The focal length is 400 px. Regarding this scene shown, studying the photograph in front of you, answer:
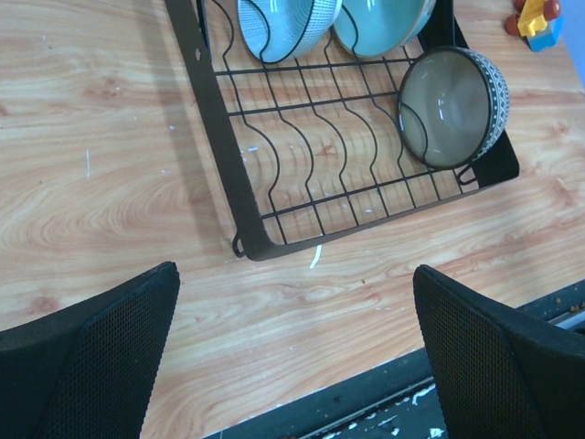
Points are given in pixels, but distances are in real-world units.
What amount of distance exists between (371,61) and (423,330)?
344 mm

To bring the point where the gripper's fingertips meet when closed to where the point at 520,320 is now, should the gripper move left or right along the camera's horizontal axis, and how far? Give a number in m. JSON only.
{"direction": "right", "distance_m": 0.053}

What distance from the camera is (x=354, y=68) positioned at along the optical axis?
42.5cm

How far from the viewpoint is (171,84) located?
337 millimetres

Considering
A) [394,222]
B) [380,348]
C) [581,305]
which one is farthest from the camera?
[581,305]

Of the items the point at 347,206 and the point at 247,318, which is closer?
the point at 247,318

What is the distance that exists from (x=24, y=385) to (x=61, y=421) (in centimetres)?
1.6

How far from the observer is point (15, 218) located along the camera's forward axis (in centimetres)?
26.5

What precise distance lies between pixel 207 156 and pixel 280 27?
0.140 m

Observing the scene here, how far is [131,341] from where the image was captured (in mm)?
107

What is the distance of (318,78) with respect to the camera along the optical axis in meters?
0.403

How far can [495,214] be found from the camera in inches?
17.97

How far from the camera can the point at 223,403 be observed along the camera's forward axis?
28.5cm

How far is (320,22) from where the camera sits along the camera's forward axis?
309 mm

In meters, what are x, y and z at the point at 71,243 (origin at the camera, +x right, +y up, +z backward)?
(-0.154, -0.017, -0.275)

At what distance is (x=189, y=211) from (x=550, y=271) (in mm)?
428

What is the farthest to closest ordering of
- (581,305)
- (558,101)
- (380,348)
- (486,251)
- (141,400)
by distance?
(558,101), (581,305), (486,251), (380,348), (141,400)

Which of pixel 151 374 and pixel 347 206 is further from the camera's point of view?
pixel 347 206

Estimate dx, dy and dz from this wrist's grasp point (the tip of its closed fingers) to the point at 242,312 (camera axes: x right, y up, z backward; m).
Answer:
(-0.040, -0.053, -0.160)

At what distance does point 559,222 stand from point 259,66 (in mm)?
424

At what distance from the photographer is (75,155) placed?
291mm

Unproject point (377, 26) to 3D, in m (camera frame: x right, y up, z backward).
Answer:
(0.087, 0.197, -0.401)

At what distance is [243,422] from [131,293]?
0.735 feet

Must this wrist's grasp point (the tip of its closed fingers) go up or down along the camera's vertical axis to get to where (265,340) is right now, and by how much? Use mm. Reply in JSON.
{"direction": "down", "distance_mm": 75}

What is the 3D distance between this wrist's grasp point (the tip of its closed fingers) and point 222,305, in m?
0.171

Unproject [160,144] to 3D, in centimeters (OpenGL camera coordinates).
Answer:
(-10.6, 6.1, -31.9)

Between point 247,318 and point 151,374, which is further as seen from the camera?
point 247,318
